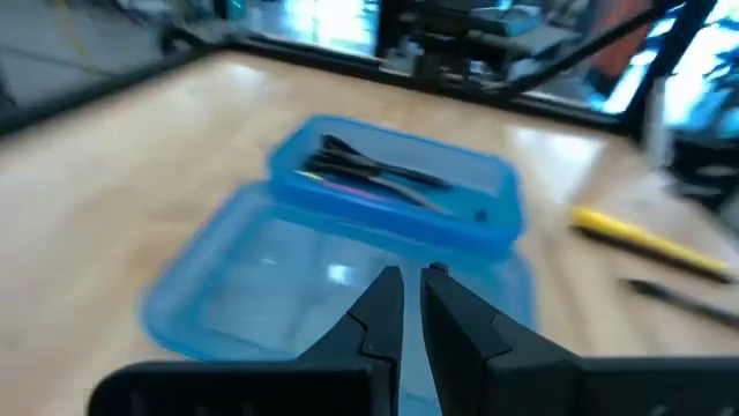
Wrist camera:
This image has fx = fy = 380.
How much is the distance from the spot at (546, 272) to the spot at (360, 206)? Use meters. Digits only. 0.166
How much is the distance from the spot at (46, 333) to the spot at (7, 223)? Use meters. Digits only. 0.113
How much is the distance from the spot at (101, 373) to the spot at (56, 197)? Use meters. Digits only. 0.175
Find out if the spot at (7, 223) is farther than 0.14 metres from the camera yep
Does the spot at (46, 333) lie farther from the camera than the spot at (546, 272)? nope
